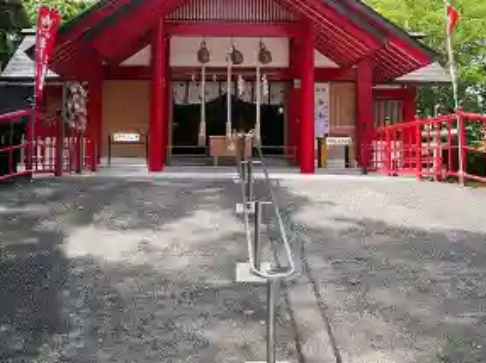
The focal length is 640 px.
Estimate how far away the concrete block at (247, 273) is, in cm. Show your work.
Edge pixels: (235, 269), (270, 269)
True size ≈ 31.9 cm
Size in pixels = 270 - 235 = 35 px
Depth = focal length × true size / size in pixels = 640 × 31.9 / 35 = 583.3 cm
